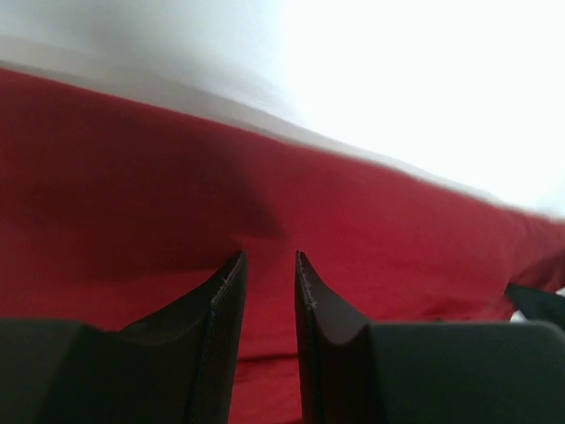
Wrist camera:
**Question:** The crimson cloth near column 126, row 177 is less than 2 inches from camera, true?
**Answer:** No.

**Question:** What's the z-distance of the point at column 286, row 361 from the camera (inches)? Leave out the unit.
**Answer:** 8.5

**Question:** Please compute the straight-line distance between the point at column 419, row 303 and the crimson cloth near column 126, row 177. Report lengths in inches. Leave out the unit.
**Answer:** 8.9

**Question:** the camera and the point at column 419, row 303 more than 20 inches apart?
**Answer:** No.

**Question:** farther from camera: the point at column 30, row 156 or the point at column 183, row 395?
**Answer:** point at column 30, row 156

